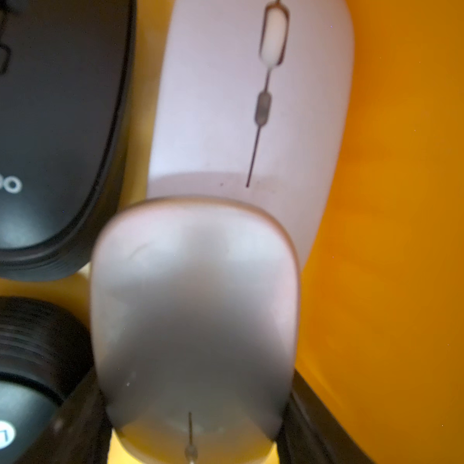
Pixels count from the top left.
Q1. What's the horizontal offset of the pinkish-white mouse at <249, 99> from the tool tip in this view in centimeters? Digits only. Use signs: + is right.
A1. +1.3

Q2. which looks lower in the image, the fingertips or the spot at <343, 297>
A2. the fingertips

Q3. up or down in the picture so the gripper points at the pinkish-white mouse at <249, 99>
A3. up

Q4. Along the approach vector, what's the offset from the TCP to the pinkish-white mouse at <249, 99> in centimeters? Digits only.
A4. 1.7

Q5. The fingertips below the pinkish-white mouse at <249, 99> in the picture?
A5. yes

